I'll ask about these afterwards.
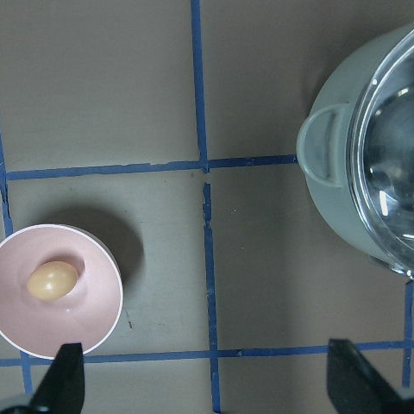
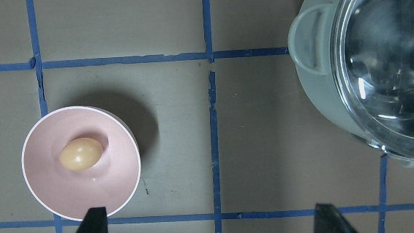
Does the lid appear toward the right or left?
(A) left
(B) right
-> B
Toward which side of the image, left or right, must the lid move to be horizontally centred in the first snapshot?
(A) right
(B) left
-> B
